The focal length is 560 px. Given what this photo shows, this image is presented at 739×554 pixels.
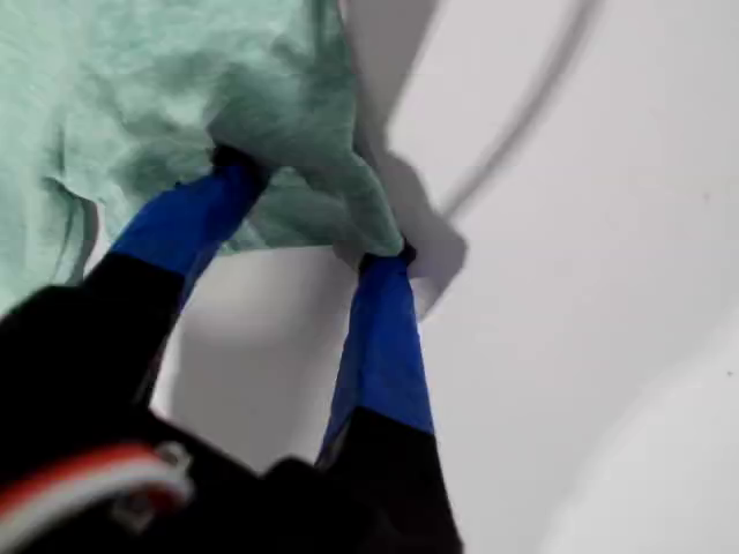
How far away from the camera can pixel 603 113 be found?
0.15 meters

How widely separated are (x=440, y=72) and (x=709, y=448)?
0.16m

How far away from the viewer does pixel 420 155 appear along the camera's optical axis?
16.7cm

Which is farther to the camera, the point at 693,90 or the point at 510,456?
the point at 510,456

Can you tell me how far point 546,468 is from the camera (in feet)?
0.73

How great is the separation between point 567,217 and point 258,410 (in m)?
0.15

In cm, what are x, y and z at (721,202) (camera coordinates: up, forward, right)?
(2.1, 15.7, 9.8)

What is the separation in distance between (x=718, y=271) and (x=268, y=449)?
0.603ft

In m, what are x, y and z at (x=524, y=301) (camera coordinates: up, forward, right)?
(-0.008, 0.185, 0.052)

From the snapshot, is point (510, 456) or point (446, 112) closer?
point (446, 112)

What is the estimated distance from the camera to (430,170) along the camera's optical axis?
0.17m

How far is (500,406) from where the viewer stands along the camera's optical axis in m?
0.21

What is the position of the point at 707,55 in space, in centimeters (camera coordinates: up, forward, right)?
(5.5, 14.1, 8.4)

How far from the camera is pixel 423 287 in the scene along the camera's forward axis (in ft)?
0.62

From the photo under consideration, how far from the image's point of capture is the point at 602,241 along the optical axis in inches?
6.65

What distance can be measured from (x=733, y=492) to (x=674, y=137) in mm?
143

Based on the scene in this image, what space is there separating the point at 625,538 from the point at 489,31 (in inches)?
8.08

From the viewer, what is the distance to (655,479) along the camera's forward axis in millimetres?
214

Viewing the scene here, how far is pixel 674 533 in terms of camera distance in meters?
0.23

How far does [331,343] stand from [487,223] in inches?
2.95
